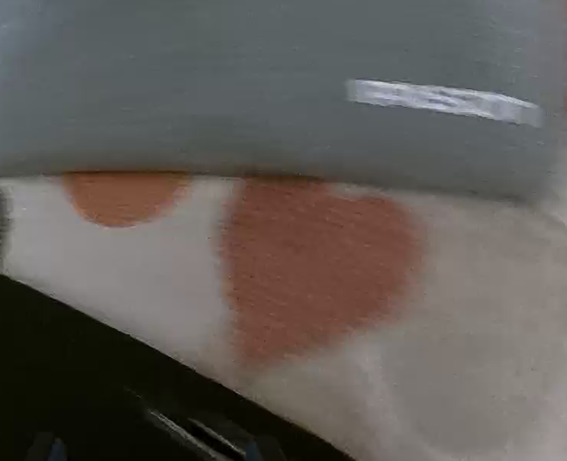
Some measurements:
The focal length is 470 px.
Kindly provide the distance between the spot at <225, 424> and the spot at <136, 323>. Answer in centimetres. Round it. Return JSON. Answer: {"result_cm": 6}
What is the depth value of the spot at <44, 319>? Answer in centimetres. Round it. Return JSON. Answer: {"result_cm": 18}
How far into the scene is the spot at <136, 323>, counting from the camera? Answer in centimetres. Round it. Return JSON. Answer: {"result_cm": 18}
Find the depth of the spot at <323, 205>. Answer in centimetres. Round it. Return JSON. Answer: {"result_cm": 20}
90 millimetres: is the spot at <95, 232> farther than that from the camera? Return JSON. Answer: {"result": true}
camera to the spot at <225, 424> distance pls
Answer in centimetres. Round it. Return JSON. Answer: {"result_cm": 16}
